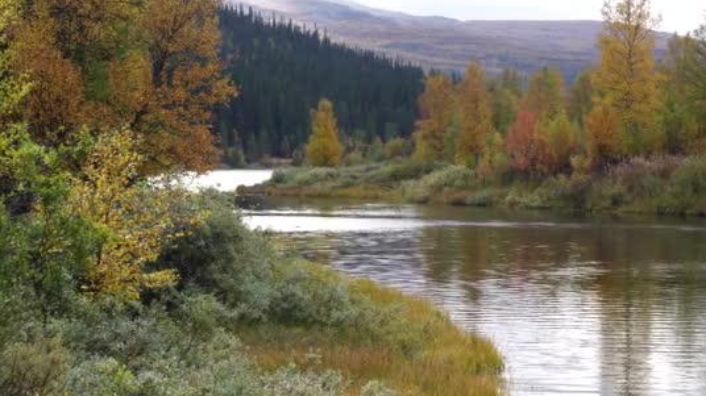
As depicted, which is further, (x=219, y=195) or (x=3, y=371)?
(x=219, y=195)

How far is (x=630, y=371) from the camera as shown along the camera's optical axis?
2074 cm

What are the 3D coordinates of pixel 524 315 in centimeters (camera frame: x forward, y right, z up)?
(2821, 516, -352)

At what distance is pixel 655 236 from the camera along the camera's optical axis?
2104 inches

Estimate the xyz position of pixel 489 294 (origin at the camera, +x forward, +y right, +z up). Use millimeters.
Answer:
(32672, 4740, -3344)

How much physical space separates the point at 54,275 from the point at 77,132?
9.78 meters

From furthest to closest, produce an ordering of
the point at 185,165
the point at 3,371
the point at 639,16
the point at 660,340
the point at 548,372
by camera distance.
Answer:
the point at 639,16, the point at 185,165, the point at 660,340, the point at 548,372, the point at 3,371

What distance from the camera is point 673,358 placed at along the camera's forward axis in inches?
873

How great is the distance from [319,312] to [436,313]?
5.15 metres

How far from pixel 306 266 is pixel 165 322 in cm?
1303

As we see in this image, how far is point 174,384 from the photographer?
1103 centimetres

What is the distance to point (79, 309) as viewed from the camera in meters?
15.5

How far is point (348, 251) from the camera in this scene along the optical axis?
155 feet

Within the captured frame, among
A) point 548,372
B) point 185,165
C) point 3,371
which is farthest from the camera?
point 185,165

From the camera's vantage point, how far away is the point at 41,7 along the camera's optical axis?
1034 inches

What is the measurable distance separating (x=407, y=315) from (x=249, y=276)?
5.07m

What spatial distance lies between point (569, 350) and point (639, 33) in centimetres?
5818

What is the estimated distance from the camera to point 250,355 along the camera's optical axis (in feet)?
58.3

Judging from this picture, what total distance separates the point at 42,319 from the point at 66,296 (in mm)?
1109

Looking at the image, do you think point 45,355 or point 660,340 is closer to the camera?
point 45,355

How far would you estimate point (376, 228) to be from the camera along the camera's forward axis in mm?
61333

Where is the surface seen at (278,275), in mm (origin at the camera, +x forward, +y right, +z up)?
(25227, -2007, -2095)

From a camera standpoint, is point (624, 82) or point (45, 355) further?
point (624, 82)
